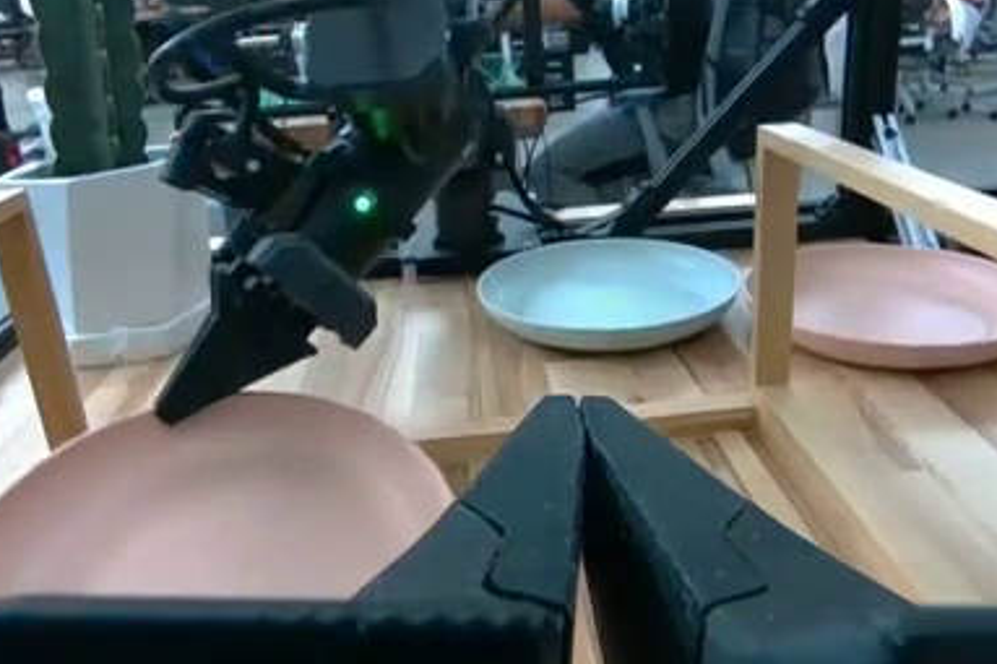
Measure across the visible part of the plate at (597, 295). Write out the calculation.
True size ≈ 19.3 cm
Opposite edges: (480, 295), (735, 295)
Size in the image = 735 - 480 = 255 px
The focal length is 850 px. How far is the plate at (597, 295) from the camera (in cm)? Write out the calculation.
Distance from the camera = focal length * true size / size in the image = 850 * 19.3 / 255 = 64.3 cm
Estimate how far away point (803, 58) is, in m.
0.713
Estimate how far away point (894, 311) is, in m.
0.614
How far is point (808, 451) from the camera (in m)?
0.412
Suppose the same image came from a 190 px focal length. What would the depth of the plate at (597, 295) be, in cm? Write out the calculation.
Distance from the camera = focal length * true size / size in the image = 190 * 19.3 / 255 = 14.4 cm
